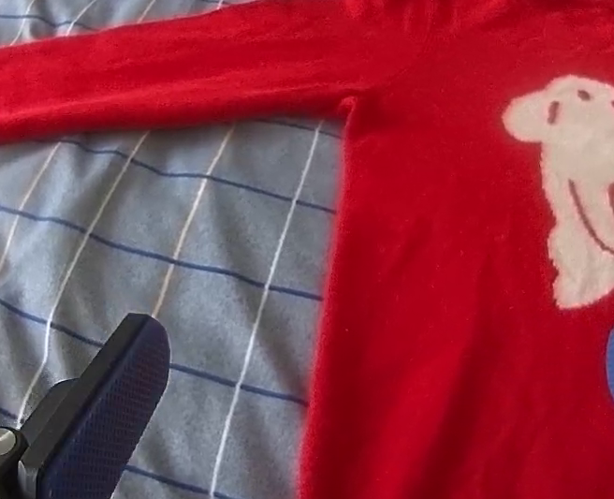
- what depth is point (x=458, y=73) at
A rough figure will do.
- 36 centimetres
- For point (x=596, y=429) and point (x=5, y=446), whose distance to the camera is larger?
- Point (x=596, y=429)
- dist point (x=297, y=412) to point (x=458, y=73)? A rough figure will do.
- 24 centimetres
- Say the depth of point (x=492, y=185). A rough figure will do.
- 31 centimetres
